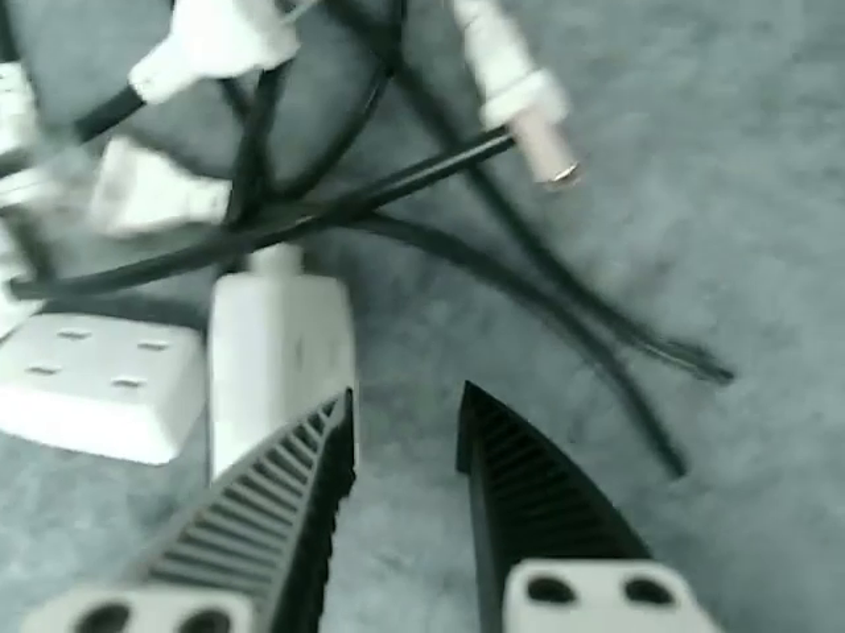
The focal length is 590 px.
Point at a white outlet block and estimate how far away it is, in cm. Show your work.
Location: (101, 385)
Edges: (92, 453), (110, 318)
Size in pixels = sqrt((110 - 92)^2 + (453 - 318)^2) = 136 px
Real size: about 3.5 cm
Depth = focal length * real size / size in pixels = 590 * 3.5 / 136 = 15.2 cm
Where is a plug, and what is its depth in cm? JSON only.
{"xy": [145, 194], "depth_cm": 14.6}
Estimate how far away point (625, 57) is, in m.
0.128
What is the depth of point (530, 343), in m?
0.141
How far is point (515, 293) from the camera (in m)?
0.138
